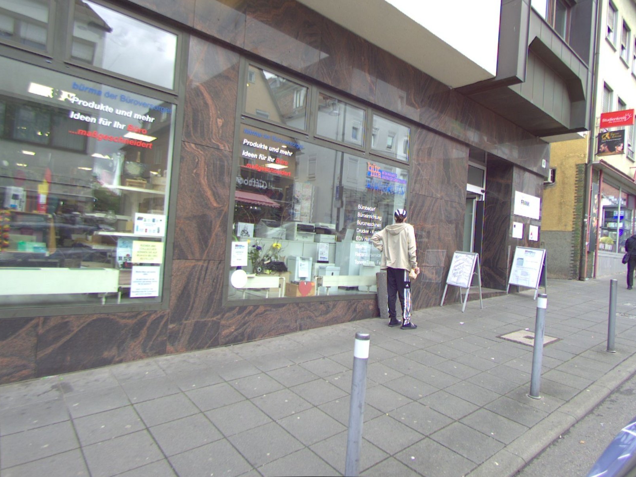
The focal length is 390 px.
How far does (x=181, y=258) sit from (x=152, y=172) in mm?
1331

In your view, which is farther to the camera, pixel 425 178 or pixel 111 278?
pixel 425 178

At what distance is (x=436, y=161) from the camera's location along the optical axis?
710cm

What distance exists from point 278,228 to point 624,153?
14780 millimetres

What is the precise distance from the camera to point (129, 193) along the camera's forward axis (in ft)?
12.7

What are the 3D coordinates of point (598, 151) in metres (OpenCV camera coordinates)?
(8.98, -2.67, 12.60)

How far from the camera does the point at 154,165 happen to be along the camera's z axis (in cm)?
427

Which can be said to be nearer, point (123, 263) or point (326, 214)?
point (123, 263)

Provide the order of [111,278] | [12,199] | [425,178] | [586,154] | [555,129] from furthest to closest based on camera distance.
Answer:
[586,154] → [555,129] → [425,178] → [12,199] → [111,278]

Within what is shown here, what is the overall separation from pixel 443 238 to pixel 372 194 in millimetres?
3969

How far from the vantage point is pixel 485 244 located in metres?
9.55

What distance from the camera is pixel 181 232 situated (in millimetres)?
4170

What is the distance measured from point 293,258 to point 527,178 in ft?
21.2

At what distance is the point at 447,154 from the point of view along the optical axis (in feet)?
23.9

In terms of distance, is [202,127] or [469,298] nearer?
[202,127]

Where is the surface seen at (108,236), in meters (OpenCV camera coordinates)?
(-2.42, -0.02, 4.56)

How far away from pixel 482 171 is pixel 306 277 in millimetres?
5787

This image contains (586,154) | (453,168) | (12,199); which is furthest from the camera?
(586,154)

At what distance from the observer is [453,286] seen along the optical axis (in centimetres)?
761

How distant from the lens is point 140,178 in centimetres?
436

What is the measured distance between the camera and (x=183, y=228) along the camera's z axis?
4197 millimetres

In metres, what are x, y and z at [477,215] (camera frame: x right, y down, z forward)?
(3.88, -0.54, 9.57)

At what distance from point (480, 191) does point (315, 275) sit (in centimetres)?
539
